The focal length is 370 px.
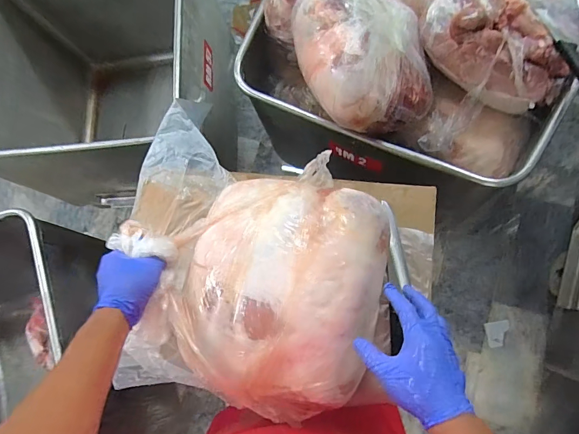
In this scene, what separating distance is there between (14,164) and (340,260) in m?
1.022

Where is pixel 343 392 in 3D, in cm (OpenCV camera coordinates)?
(7.6, 24.5, 49.7)

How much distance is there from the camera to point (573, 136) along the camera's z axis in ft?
4.372

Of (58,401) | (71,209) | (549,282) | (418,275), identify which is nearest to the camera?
(58,401)

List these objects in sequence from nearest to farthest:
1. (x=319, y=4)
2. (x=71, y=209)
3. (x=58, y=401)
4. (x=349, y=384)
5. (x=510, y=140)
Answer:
(x=58, y=401), (x=349, y=384), (x=319, y=4), (x=510, y=140), (x=71, y=209)

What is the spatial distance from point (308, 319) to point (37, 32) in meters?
1.306

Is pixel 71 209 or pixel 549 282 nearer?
pixel 549 282

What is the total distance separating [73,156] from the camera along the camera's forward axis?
1.154 metres

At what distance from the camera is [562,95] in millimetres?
756

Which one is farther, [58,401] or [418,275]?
[418,275]

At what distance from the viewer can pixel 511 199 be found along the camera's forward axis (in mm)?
1337

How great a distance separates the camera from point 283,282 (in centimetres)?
48.1

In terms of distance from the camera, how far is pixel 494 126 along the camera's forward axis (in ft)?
2.622

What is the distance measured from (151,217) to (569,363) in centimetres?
107.2

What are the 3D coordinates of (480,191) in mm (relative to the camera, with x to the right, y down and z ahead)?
(461, -59, 886)

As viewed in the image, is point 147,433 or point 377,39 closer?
point 377,39

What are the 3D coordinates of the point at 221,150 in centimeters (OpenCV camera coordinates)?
(-21.3, -20.5, 120.4)

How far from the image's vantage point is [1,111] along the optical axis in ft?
3.610

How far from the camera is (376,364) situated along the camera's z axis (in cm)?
43.0

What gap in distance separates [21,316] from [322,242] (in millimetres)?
1352

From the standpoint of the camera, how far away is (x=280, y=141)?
1060mm

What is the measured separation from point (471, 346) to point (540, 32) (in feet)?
3.183

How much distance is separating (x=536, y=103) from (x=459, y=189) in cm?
52.4
